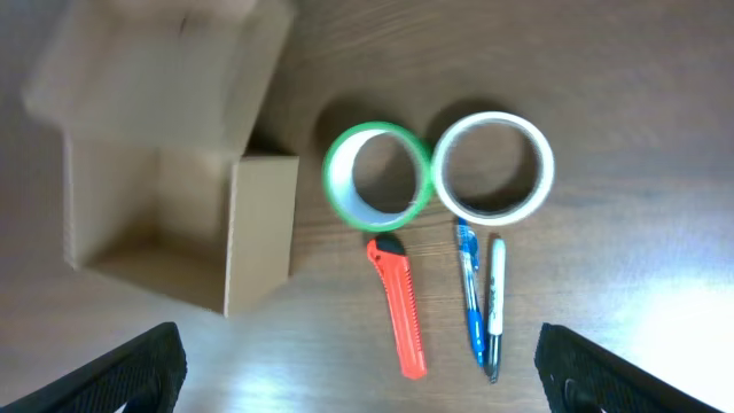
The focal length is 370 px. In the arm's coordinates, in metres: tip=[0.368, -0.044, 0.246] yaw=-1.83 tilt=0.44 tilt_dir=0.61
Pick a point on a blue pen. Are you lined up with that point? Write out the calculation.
Blue pen: at (467, 242)
Spot straight below the gripper: (459, 208)
Gap right in the picture ≈ 0.006 m
Gap up in the picture ≈ -0.034 m
Picture right, in the arm's axes = (cos(yaw), sin(yaw)) = (cos(-1.83), sin(-1.83)) = (-0.256, -0.967)
Picture up, in the arm's axes = (-sin(yaw), cos(yaw)) = (0.967, -0.256)
Move = gap right × picture right + gap up × picture up = 0.006 × (-0.256, -0.967) + (-0.034) × (0.967, -0.256) = (-0.034, 0.003) m
New position = tip + move = (0.368, -0.044) + (-0.034, 0.003) = (0.334, -0.041) m
Distance to move = √((-0.034)² + 0.003²) = 0.034 m
Lined up (within 0.02 m)? 0.034 ≥ 0.02, so no
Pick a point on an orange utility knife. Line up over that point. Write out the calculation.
Orange utility knife: at (385, 251)
Spot straight below the gripper: (459, 208)
Gap right in the picture ≈ -0.067 m
Gap up in the picture ≈ -0.048 m
Picture right, in the arm's axes = (cos(yaw), sin(yaw)) = (cos(-1.83), sin(-1.83)) = (-0.256, -0.967)
Picture up, in the arm's axes = (-sin(yaw), cos(yaw)) = (0.967, -0.256)
Move = gap right × picture right + gap up × picture up = -0.067 × (-0.256, -0.967) + (-0.048) × (0.967, -0.256) = (-0.029, 0.077) m
New position = tip + move = (0.368, -0.044) + (-0.029, 0.077) = (0.339, 0.033) m
Distance to move = √((-0.029)² + 0.077²) = 0.082 m
Lined up before moving (within 0.02 m)? 0.082 ≥ 0.02, so no
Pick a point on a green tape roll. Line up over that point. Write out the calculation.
Green tape roll: at (362, 217)
Spot straight below the gripper: (459, 208)
Gap right in the picture ≈ -0.081 m
Gap up in the picture ≈ -0.011 m
Picture right, in the arm's axes = (cos(yaw), sin(yaw)) = (cos(-1.83), sin(-1.83)) = (-0.256, -0.967)
Picture up, in the arm's axes = (-sin(yaw), cos(yaw)) = (0.967, -0.256)
Move = gap right × picture right + gap up × picture up = -0.081 × (-0.256, -0.967) + (-0.011) × (0.967, -0.256) = (0.010, 0.081) m
New position = tip + move = (0.368, -0.044) + (0.010, 0.081) = (0.378, 0.037) m
Distance to move = √(0.010² + 0.081²) = 0.082 m
Lined up before moving (within 0.02 m)? 0.082 ≥ 0.02, so no
